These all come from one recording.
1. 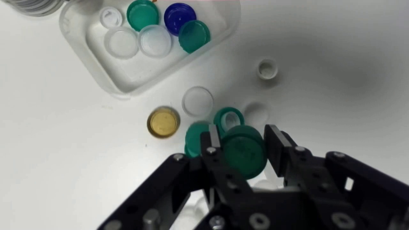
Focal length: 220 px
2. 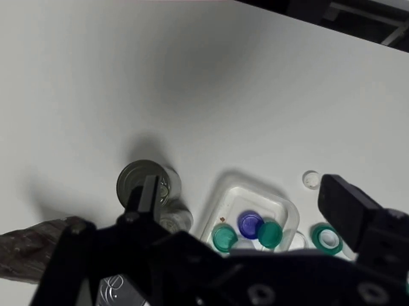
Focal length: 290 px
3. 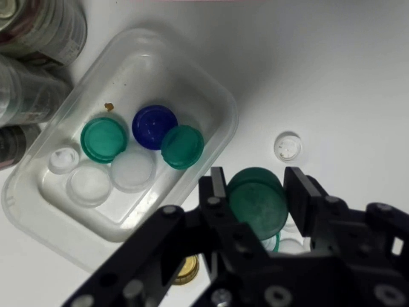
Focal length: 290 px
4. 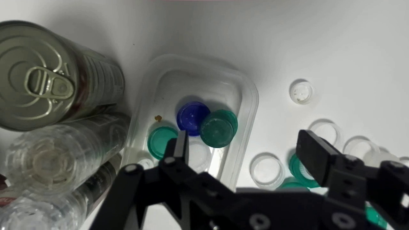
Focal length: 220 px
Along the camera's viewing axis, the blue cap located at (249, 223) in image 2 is 46.4 cm out.
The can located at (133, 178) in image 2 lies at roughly 38.5 cm from the camera.
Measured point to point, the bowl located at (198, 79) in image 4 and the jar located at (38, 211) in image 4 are 18.7 cm apart.
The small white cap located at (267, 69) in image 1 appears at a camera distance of 30.0 cm.
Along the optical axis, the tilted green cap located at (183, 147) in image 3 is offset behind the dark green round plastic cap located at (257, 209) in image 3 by 10.5 cm.
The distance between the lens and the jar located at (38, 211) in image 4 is 13.5 cm.
